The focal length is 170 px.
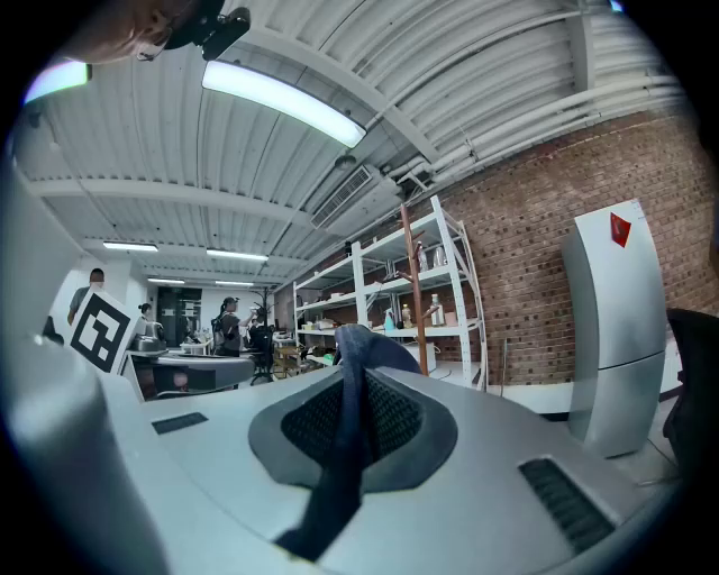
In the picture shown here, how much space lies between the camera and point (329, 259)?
3.54 meters

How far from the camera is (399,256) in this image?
6.671 ft

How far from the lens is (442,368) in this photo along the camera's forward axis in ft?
4.44

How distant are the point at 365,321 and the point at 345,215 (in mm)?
1434

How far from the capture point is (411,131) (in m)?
1.21

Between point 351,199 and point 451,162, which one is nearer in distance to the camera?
point 451,162

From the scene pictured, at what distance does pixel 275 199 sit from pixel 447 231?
222.2cm

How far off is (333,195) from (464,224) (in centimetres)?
154.4

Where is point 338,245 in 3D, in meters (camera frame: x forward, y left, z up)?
(3.111, 0.405, 0.718)

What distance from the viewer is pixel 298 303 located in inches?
150.82

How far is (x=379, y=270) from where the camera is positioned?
7.775ft

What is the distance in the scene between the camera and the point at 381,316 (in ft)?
7.57

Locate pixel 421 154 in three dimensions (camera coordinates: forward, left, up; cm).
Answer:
(149.8, -65.3, 137.9)

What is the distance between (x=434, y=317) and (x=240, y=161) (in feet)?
7.92

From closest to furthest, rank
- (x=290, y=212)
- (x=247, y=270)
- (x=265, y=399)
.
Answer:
(x=265, y=399), (x=290, y=212), (x=247, y=270)

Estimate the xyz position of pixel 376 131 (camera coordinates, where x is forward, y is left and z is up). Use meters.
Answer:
(1.336, -0.161, 1.489)

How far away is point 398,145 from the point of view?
1.50 meters

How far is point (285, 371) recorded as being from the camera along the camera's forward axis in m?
2.79

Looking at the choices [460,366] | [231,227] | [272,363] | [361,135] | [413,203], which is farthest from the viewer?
[272,363]

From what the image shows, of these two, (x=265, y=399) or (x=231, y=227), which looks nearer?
(x=265, y=399)

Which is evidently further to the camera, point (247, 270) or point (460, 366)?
point (247, 270)

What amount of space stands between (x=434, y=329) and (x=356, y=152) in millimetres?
1873

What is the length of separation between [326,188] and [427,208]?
1.33 metres
